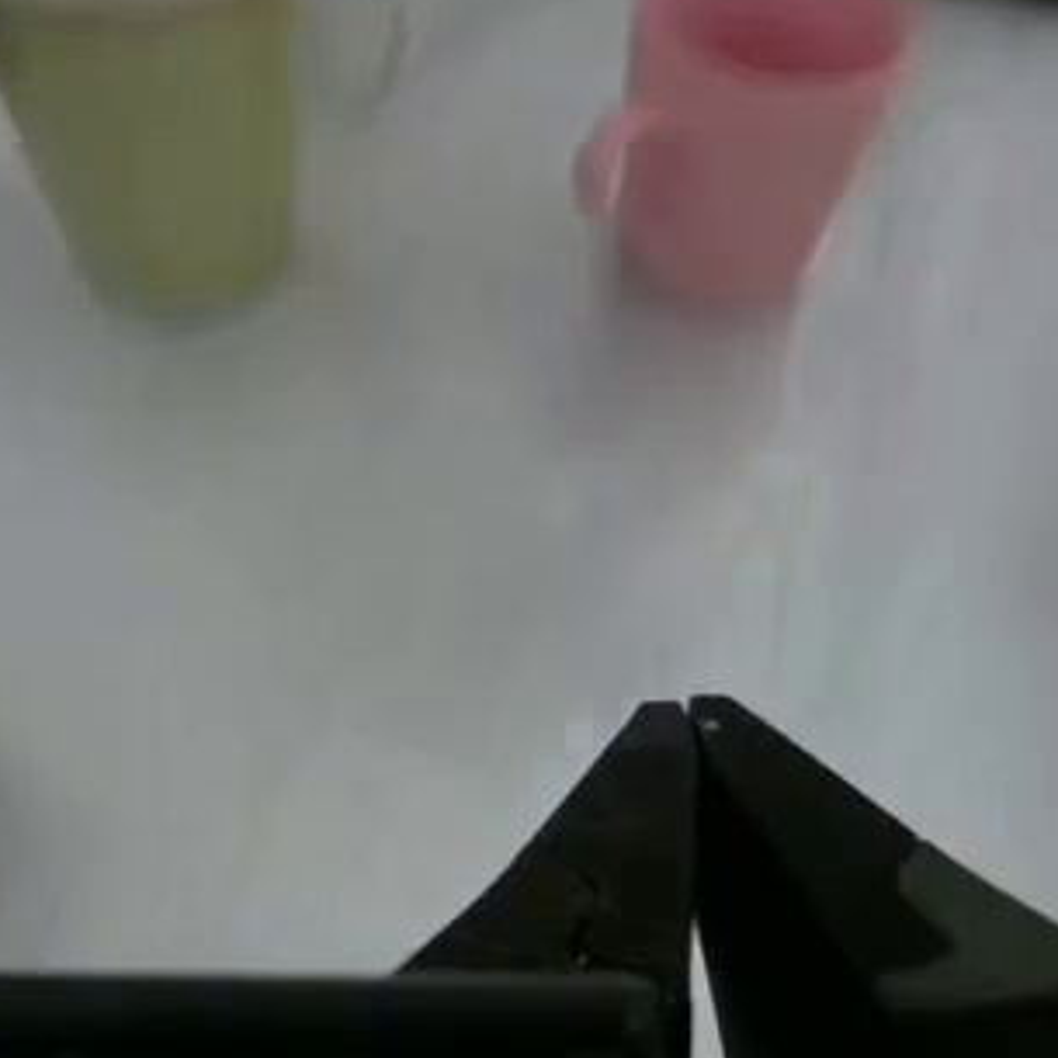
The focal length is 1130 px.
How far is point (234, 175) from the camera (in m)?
0.339
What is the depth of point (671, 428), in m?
0.373
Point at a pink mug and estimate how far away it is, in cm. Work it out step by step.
Pixel: (740, 147)
Edge pixels: (628, 80), (862, 158)
Span in the image = sqrt((862 - 628)**2 + (158 - 80)**2) = 247 px
Real span ~ 7.8 cm
Depth = focal length * real span / span in the image = 1130 * 7.8 / 247 = 35.7 cm
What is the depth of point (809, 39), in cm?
37.2
